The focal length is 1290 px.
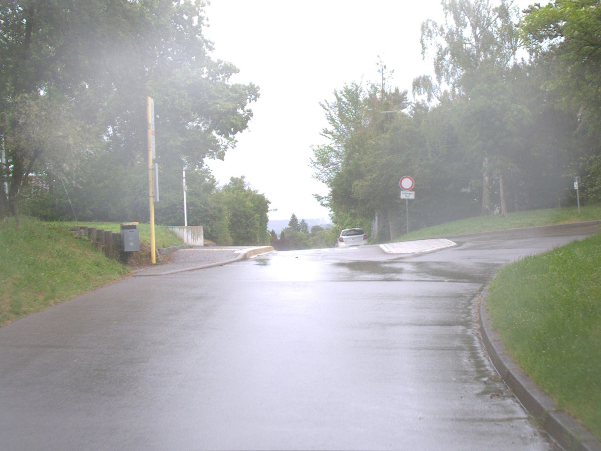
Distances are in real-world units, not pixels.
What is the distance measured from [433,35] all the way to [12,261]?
36569mm

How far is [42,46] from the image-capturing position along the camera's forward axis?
24685 millimetres

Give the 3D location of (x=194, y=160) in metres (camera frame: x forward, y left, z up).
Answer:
(47.64, 3.94, 2.40)

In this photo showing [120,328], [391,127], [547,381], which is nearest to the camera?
[547,381]

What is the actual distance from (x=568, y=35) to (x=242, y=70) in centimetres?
2486

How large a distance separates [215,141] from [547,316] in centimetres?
3285

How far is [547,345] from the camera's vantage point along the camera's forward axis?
10723mm

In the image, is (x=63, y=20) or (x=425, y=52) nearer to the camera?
(x=63, y=20)

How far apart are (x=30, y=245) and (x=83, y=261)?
0.88m

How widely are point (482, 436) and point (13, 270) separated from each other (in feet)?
35.4

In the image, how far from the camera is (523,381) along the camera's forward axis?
10.1m

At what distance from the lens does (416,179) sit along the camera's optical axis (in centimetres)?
5257

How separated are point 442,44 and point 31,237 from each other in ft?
111

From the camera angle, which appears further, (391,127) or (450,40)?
(391,127)

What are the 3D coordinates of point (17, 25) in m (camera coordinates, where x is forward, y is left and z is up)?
(25.79, 5.68, 3.99)

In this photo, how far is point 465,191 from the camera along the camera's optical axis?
55.3 metres

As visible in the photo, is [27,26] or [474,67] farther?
[474,67]

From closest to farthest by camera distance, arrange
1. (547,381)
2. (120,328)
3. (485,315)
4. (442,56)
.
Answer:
(547,381), (120,328), (485,315), (442,56)

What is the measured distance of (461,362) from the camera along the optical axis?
1153cm

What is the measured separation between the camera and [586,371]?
9.19 m

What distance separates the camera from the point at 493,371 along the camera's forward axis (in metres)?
10.7

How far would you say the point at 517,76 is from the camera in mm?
52361

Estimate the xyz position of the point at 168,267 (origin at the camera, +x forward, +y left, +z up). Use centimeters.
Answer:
(2387, 245, -77)
